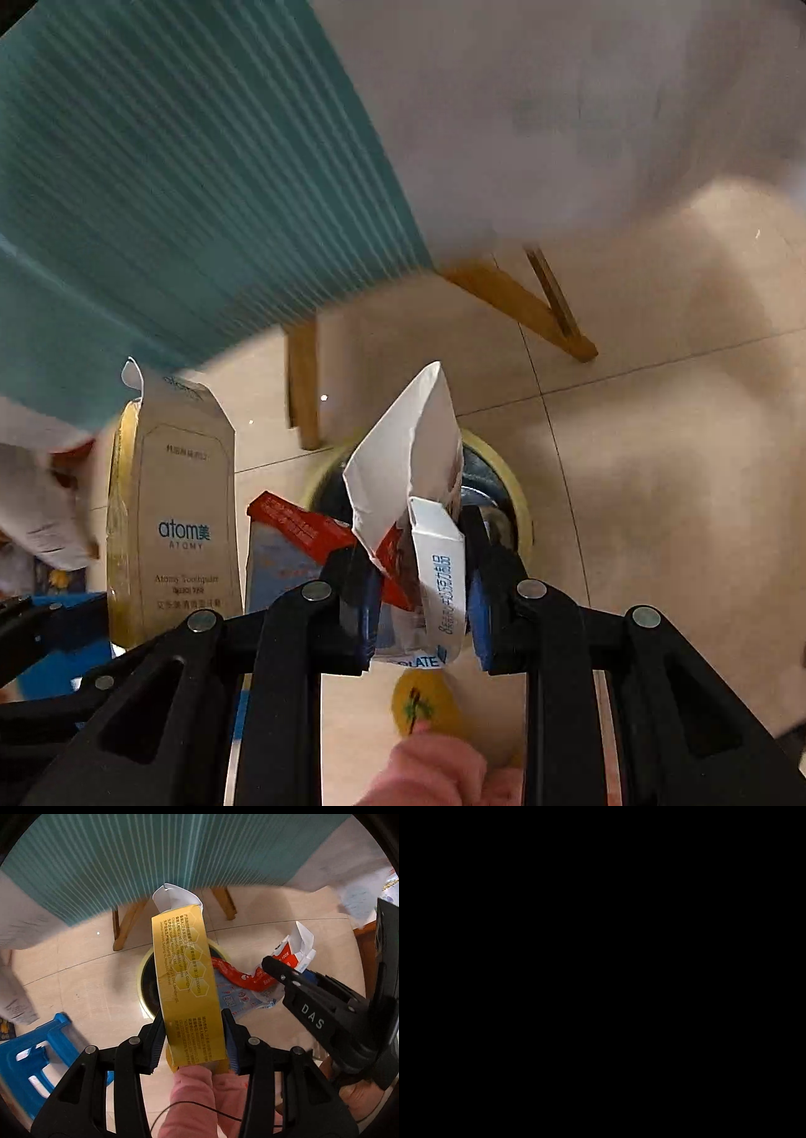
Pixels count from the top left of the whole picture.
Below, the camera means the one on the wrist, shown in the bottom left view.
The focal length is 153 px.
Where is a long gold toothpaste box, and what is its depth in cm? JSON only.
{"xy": [184, 973], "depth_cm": 10.3}
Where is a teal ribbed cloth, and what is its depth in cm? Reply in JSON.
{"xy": [149, 859], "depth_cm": 8.3}
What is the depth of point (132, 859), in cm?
7.8
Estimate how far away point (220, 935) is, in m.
0.704
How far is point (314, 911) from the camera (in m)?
0.856
